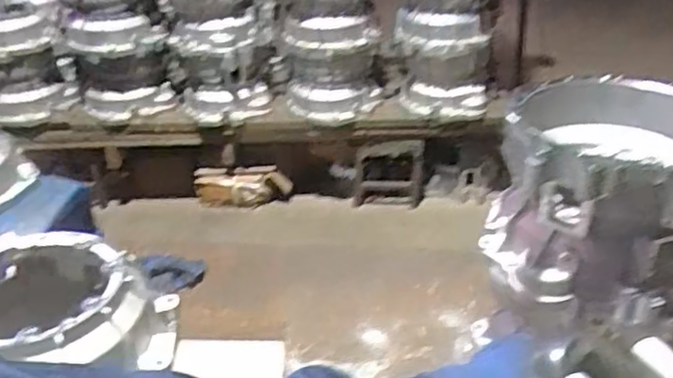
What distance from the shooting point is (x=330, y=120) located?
2328 millimetres

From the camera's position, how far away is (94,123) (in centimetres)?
239.9

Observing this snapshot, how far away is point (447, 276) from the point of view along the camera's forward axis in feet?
4.89

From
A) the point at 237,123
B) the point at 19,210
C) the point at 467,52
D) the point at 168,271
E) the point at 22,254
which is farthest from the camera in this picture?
the point at 237,123

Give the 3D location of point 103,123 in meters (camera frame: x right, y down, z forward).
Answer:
(-0.853, -0.237, 2.402)

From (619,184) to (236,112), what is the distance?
1.74 metres

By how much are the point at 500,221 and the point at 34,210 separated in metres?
0.86

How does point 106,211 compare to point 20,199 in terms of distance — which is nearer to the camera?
point 20,199

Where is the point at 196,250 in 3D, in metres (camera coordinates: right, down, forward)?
(-0.338, 0.149, 1.565)

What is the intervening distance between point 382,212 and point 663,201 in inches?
63.56

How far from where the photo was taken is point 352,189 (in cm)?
268.1

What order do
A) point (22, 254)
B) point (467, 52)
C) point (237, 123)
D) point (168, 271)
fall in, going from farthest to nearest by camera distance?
point (237, 123), point (467, 52), point (168, 271), point (22, 254)

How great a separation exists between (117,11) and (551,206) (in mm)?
1730

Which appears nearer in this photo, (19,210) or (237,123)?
(19,210)

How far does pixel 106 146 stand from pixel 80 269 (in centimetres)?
151.8

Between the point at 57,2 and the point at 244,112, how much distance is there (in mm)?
754

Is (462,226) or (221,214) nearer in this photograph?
(462,226)

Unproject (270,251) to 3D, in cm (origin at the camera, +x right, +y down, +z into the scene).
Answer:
(-15.8, 14.8, 154.0)

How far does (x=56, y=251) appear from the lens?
3.161 ft

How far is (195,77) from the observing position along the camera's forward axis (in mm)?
2358

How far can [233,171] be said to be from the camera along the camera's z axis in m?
2.49

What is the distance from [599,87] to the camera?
104.1 centimetres

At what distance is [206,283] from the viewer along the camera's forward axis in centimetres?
150.0
